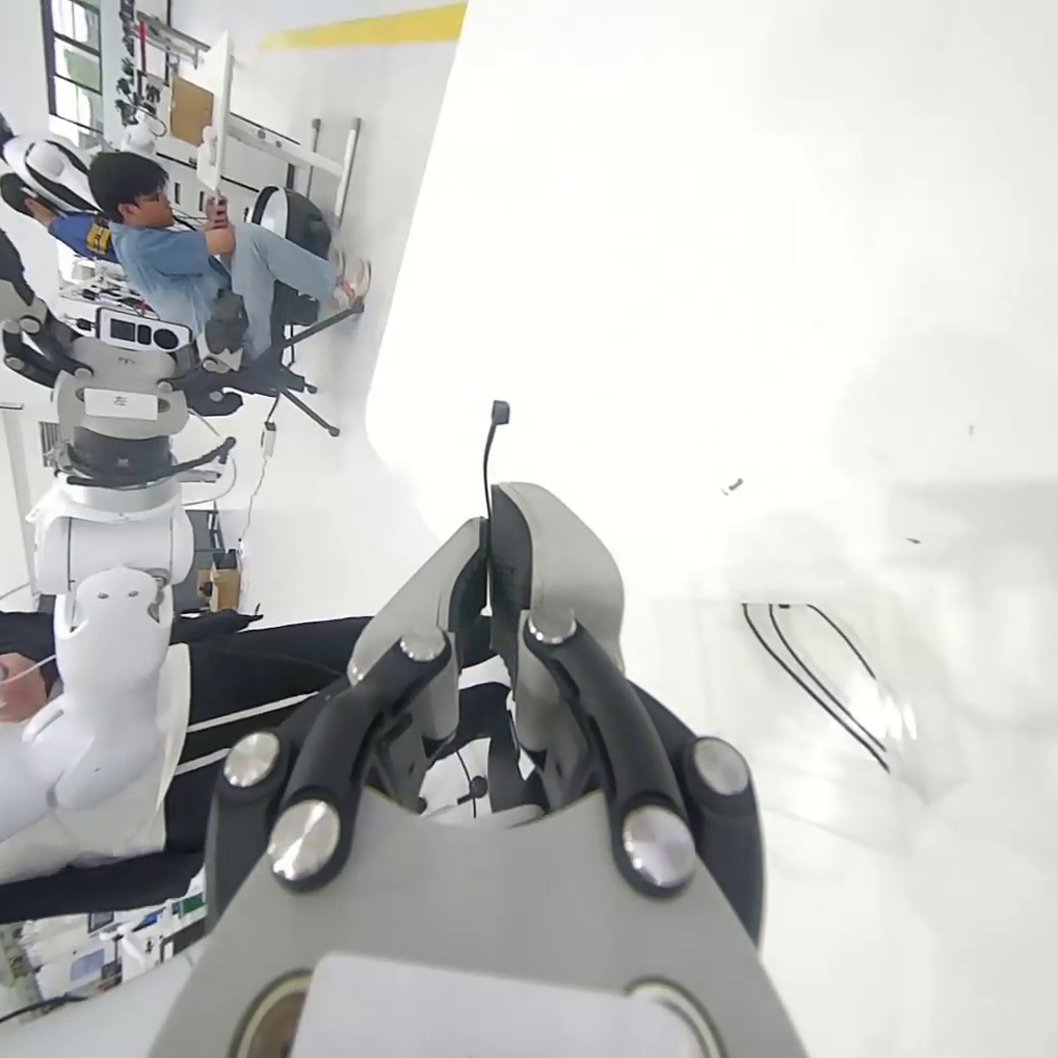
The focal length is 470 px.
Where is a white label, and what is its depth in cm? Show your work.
Location: (499, 1026)
Endpoints: (298, 1026), (709, 1026)
Apparent size = 709 − 298 = 411 px
Actual size ≈ 3.9 cm
Distance from the camera = focal length × actual size ÷ apparent size = 470 × 3.9 ÷ 411 = 4.5 cm
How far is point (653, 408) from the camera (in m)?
0.286
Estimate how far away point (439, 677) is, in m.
0.083
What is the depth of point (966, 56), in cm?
17.8
